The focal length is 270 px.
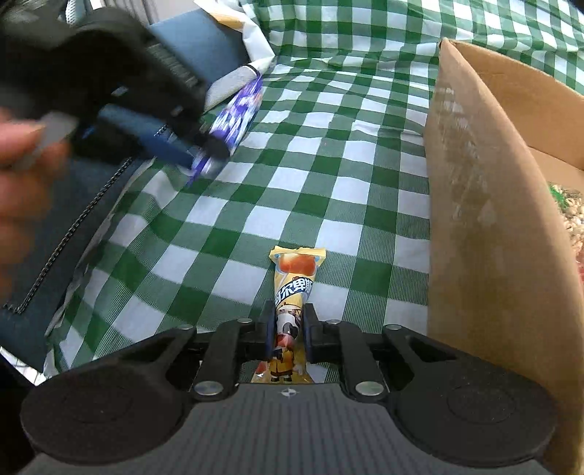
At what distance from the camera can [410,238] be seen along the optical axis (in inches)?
7.81

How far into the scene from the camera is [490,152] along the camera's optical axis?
3.75 inches

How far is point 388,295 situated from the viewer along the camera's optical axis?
0.568 ft

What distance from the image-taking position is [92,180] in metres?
0.222

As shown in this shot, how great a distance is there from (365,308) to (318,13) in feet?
1.626

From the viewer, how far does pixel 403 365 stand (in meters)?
0.066

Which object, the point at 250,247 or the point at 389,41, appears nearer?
the point at 250,247

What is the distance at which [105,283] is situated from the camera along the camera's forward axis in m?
0.177

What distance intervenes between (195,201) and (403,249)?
0.608 feet

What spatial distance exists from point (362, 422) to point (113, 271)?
206 millimetres

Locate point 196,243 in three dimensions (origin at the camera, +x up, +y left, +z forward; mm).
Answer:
(0, 75, 214)

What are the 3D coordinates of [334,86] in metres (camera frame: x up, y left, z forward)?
(0.237, -0.068, 0.359)

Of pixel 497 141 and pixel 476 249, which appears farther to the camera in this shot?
pixel 476 249

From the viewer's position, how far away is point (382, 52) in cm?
37.4

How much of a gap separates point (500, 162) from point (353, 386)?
0.104 m

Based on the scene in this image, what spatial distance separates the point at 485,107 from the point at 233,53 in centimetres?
43.4

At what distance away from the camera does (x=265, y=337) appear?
0.307 ft

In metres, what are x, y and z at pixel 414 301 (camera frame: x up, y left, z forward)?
(-0.039, -0.084, 0.168)

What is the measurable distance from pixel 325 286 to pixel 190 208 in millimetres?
141

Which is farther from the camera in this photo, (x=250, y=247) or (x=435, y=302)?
(x=250, y=247)

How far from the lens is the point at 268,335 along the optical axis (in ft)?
0.316

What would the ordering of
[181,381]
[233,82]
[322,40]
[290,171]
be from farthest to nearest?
1. [322,40]
2. [233,82]
3. [290,171]
4. [181,381]

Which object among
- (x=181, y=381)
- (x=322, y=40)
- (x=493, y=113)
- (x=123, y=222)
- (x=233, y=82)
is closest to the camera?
(x=181, y=381)
